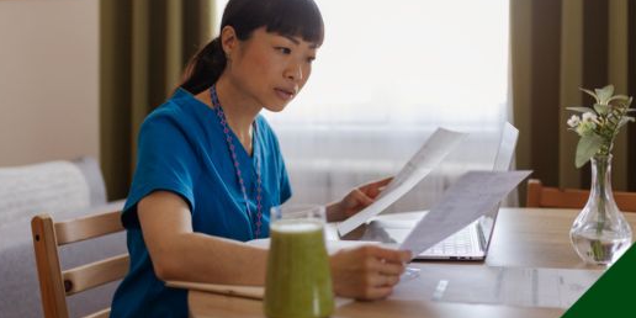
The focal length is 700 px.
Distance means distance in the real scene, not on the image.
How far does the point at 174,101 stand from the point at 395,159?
1711 millimetres

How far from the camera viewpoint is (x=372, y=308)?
2.75ft

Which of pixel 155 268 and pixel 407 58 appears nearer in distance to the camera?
pixel 155 268

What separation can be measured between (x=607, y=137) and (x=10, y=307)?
4.52ft

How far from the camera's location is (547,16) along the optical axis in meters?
2.59

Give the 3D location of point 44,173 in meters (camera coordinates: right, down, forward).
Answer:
(-0.80, 0.04, 2.08)

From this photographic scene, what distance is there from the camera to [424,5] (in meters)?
2.76

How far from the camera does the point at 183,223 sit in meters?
0.99

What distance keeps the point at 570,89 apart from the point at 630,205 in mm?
808

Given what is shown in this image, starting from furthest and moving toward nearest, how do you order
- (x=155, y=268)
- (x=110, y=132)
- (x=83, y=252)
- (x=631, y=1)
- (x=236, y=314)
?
(x=110, y=132) > (x=631, y=1) > (x=83, y=252) > (x=155, y=268) > (x=236, y=314)

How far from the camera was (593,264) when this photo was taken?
108cm

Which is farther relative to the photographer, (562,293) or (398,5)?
(398,5)

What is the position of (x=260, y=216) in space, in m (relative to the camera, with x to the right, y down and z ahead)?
(-0.11, 0.11, 1.30)

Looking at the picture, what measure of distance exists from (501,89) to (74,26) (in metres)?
2.02

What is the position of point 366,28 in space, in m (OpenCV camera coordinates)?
(0.20, -0.53, 2.84)

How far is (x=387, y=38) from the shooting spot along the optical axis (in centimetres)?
282

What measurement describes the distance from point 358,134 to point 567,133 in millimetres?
834

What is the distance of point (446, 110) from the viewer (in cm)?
278

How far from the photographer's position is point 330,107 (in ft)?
9.57

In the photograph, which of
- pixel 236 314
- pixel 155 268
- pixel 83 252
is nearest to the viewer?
pixel 236 314

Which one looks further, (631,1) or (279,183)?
(631,1)

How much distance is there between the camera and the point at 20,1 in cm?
346

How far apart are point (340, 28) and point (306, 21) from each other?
65.5 inches
